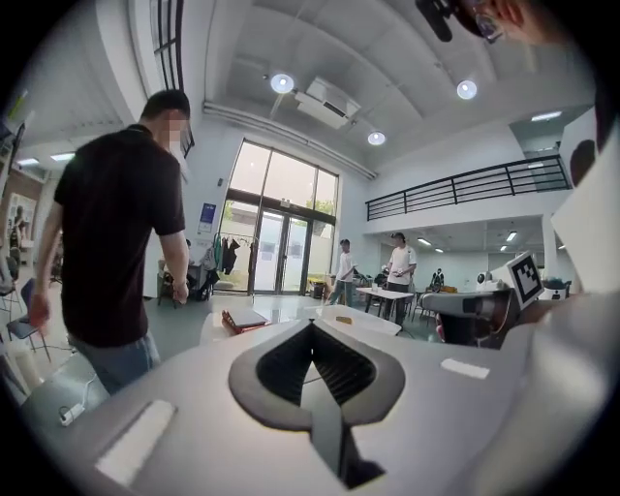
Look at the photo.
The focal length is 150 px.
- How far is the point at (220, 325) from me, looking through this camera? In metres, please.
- 0.65 metres
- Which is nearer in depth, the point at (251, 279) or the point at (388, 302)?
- the point at (388, 302)
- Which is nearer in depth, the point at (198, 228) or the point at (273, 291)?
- the point at (198, 228)
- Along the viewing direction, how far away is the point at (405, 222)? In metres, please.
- 4.00 metres
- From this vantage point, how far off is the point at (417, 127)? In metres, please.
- 3.43 metres
